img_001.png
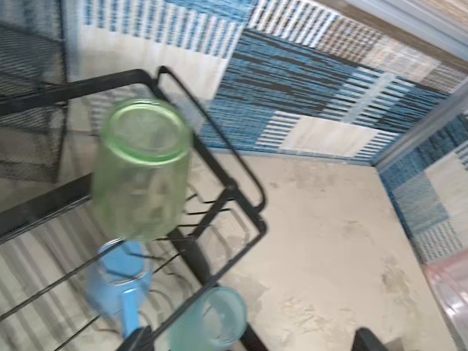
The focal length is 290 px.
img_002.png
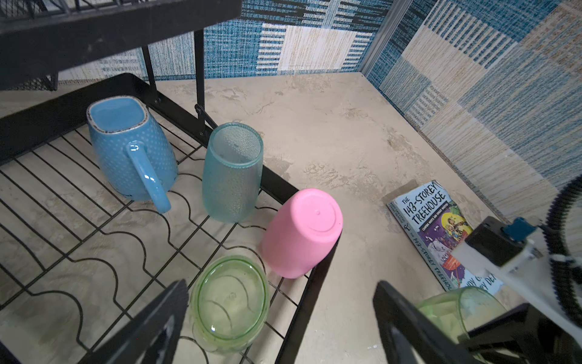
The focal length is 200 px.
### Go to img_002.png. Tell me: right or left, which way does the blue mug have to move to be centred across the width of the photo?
right

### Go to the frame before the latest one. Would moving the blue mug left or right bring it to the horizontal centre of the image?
right

